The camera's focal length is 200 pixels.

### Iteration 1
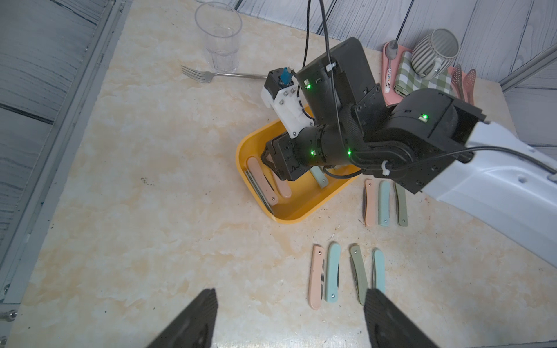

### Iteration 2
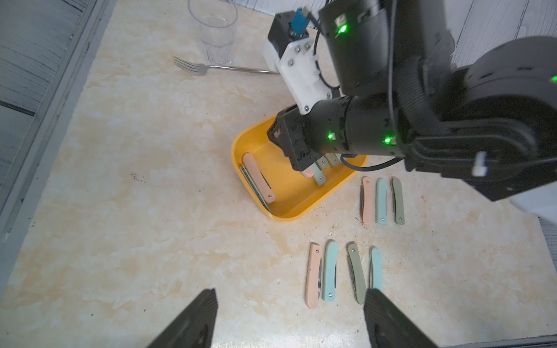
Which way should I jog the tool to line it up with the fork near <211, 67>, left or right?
Left.

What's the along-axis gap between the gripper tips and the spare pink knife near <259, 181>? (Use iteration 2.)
9.9 inches.

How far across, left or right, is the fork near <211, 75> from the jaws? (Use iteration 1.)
Left: 6.1 inches.

